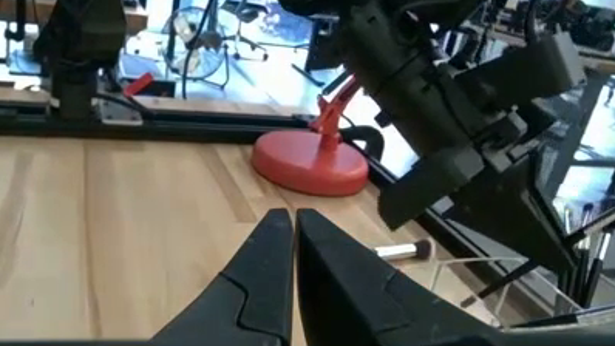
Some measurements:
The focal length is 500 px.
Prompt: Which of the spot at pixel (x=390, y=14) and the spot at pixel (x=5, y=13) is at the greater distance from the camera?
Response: The spot at pixel (x=5, y=13)

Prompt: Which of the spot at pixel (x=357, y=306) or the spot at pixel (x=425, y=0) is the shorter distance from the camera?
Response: The spot at pixel (x=357, y=306)

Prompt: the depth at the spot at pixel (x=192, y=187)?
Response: About 53.9 cm

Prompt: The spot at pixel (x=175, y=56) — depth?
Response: About 381.0 cm

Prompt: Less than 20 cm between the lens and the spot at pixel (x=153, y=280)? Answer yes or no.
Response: No

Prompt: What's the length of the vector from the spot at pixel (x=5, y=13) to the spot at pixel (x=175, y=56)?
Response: About 249.8 cm

